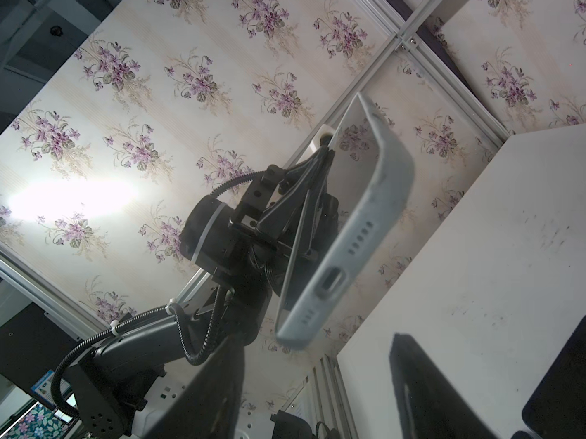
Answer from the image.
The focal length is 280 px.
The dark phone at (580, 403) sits 0.37 m from the gripper's fingertips.
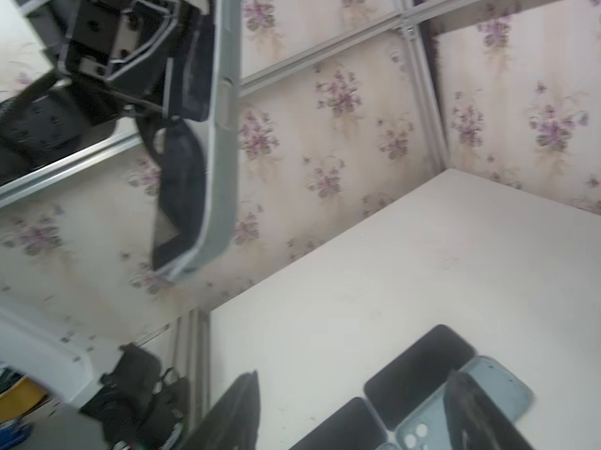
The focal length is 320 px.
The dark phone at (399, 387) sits 0.37 m from the gripper's fingertips.
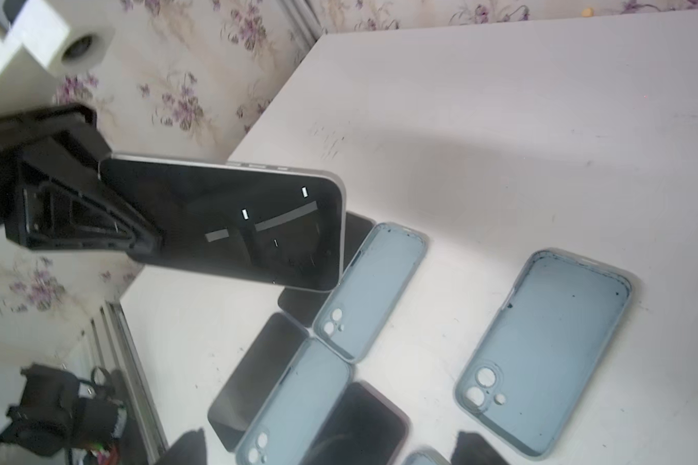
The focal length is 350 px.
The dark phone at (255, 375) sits 0.35 m from the gripper's fingertips.
